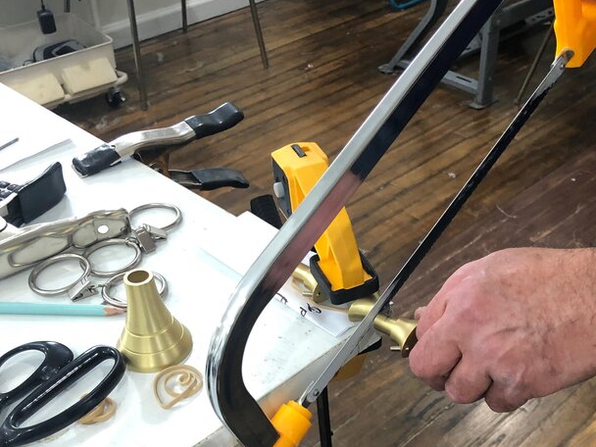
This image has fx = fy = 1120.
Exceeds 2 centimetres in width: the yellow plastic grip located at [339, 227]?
yes
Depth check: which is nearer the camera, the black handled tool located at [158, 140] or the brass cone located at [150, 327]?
brass cone
